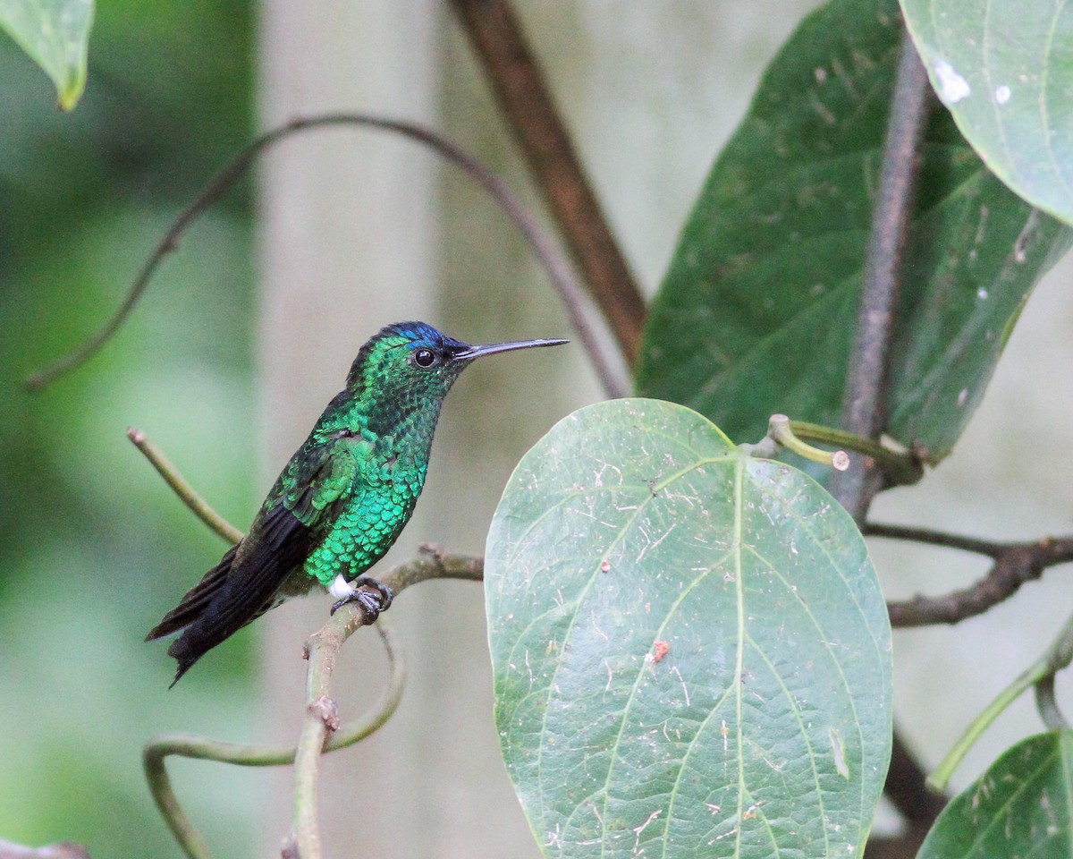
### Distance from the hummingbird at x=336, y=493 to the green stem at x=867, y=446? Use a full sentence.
The estimated distance from the hummingbird at x=336, y=493 to the green stem at x=867, y=446 is 90 mm.

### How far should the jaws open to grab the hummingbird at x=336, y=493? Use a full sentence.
Side to side, the width of the hummingbird at x=336, y=493 is about 23 mm.

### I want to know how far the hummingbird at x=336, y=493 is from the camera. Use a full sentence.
The distance from the camera to the hummingbird at x=336, y=493 is 289 mm.

